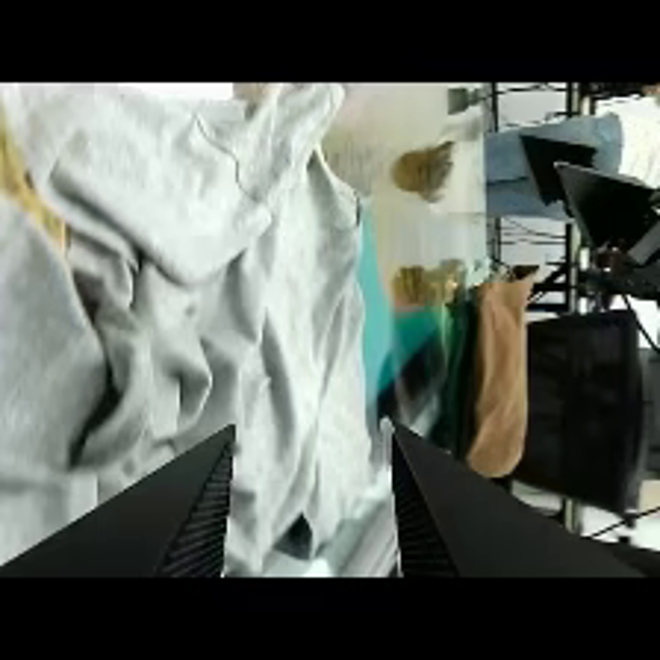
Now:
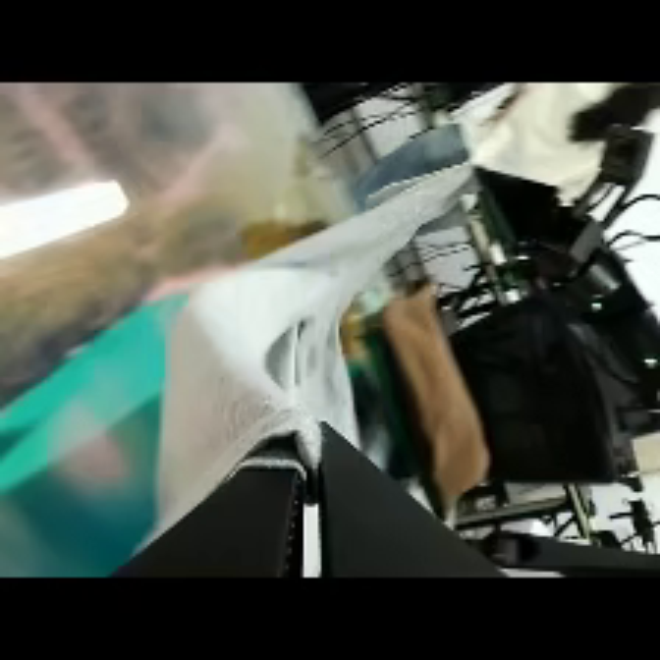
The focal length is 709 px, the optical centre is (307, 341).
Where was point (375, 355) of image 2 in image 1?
[456, 327]
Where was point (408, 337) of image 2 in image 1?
[494, 319]
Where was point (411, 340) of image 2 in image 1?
[495, 323]
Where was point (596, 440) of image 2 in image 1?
[619, 471]
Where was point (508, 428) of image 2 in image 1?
[538, 430]
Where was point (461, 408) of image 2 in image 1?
[517, 402]
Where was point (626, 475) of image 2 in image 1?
[624, 509]
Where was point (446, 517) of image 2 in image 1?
hidden
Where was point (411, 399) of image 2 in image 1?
[475, 378]
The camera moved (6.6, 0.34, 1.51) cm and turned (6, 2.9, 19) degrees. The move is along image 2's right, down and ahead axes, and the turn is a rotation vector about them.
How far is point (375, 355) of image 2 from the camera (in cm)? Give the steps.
Same point in image 1: (456, 327)
Lens distortion: small
With the camera's turn undone = (456, 327) rotated by (-6, -2.9, -19) degrees = (419, 358)
Parallax in x = 419 − 375 = 44 px
Pixels from centre = 419 − 307 = 112 px
Depth = (focal length × move right − pixels from centre × move ahead) / parallax = (709 × 6.6 − 112 × 1.51) / 44 = (4679.4 − 169.12) / 44 = 4510.28 / 44 = 102.5 cm
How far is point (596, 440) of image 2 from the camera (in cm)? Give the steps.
Same point in image 1: (619, 471)
Lens distortion: small
With the camera's turn undone = (619, 471) rotated by (-6, -2.9, -19) degrees = (620, 441)
Parallax in x = 620 − 596 = 24 px
Pixels from centre = 620 − 307 = 313 px
Depth = (focal length × move right − pixels from centre × move ahead) / parallax = (709 × 6.6 − 313 × 1.51) / 24 = (4679.4 − 472.63) / 24 = 4206.77 / 24 = 175.3 cm
